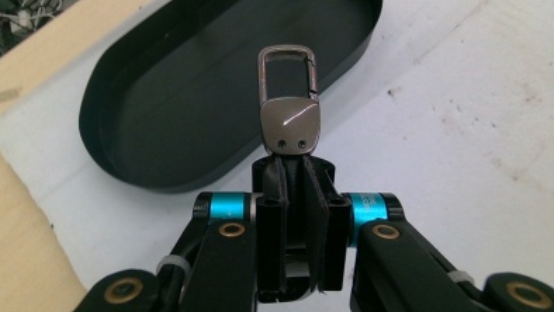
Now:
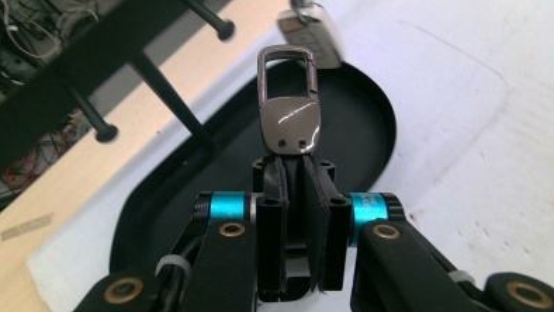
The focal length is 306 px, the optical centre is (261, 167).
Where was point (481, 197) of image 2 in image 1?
[458, 78]
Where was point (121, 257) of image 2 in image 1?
[92, 119]
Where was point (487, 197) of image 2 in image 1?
[463, 78]
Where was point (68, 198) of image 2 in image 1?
[38, 73]
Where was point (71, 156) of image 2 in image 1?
[43, 33]
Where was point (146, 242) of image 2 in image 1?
[120, 108]
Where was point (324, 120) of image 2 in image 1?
[311, 2]
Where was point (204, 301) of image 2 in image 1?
on the gripper
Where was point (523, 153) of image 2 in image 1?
[501, 41]
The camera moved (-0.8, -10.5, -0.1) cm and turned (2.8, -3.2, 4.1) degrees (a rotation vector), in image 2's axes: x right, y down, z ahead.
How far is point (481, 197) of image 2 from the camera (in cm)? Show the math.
In image 1: (458, 78)
Lens distortion: small
With the camera's turn undone = (458, 78) rotated by (-2.8, 3.2, -4.1) degrees = (473, 76)
Shift in y = 76 - 197 = -121 px
Pixels from centre = 76 - 167 = -91 px
Depth = (focal length × move down - pixels from centre × move ahead) / shift = (306 × (-10.5) - (-91) × (-0.1)) / (-121) = (-3213 - 9.1) / (-121) = -3222.1 / (-121) = 26.6 cm
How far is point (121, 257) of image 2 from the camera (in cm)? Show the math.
In image 1: (92, 119)
Lens distortion: small
With the camera's turn undone = (92, 119) rotated by (-2.8, 3.2, -4.1) degrees = (112, 147)
Shift in y = 147 - 257 = -110 px
Pixels from centre = 147 - 167 = -20 px
Depth = (focal length × move down - pixels from centre × move ahead) / shift = (306 × (-10.5) - (-20) × (-0.1)) / (-110) = (-3213 - 2) / (-110) = -3215 / (-110) = 29.2 cm
